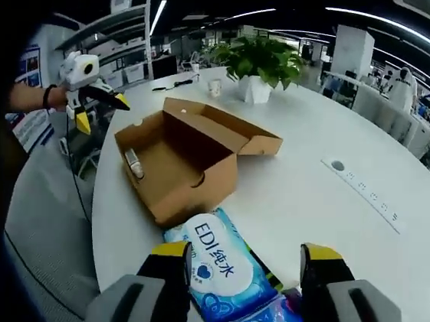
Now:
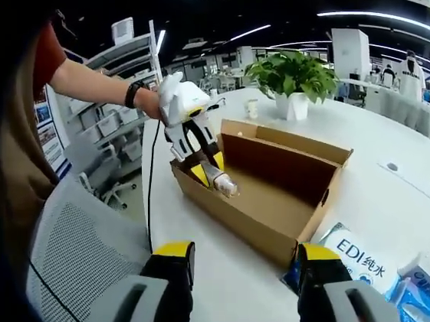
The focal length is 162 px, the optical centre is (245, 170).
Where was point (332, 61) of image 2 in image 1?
[331, 55]
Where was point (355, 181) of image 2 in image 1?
[279, 172]
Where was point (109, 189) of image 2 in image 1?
[87, 154]
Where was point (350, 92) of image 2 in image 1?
[342, 87]
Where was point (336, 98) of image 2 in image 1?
[325, 90]
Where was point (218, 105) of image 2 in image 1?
[191, 81]
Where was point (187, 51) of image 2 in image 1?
[186, 22]
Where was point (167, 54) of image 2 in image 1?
[166, 23]
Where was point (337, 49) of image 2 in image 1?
[339, 44]
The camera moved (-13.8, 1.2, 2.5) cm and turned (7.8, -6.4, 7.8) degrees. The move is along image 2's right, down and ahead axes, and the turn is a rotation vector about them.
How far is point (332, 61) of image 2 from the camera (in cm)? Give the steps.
Match in image 1: (331, 55)
Lens distortion: too large to triangulate
Estimated depth: about 400.8 cm
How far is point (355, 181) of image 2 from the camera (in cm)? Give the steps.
Match in image 1: (279, 172)
Lens distortion: too large to triangulate
Estimated depth: about 31.4 cm
